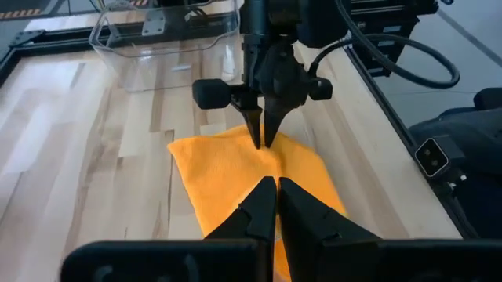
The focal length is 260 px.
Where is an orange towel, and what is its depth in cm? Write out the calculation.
Pixel: (223, 167)
Endpoints: (185, 186), (324, 165)
Size in the image = sqrt((324 - 185)^2 + (186 - 165)^2) = 141 px
Actual size ≈ 19.8 cm
Depth = focal length * actual size / size in the image = 260 * 19.8 / 141 = 36.5 cm
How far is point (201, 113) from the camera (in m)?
0.450
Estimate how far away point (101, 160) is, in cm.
39.6
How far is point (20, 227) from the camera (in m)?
0.335
